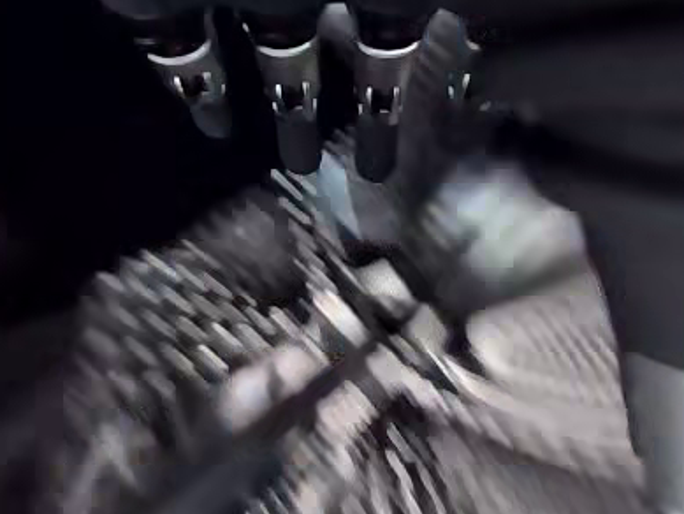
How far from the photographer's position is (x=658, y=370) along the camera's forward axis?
0.083 meters

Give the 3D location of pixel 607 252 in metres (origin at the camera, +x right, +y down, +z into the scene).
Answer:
(0.038, -0.001, 0.078)

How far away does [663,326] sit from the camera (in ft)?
0.251

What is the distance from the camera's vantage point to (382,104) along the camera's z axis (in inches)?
5.49

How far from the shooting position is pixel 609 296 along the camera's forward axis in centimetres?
8.4

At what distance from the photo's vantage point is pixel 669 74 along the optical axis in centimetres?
5.2

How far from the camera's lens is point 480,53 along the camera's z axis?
7.2cm

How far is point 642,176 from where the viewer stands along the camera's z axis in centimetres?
6.4

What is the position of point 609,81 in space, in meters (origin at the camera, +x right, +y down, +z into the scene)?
(0.029, -0.019, 0.058)

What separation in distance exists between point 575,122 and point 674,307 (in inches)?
1.17

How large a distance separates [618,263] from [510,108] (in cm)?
2.7

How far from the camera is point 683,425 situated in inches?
3.28

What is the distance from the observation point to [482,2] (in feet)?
0.211

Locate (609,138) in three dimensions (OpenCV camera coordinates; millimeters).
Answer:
(32, -14, 64)
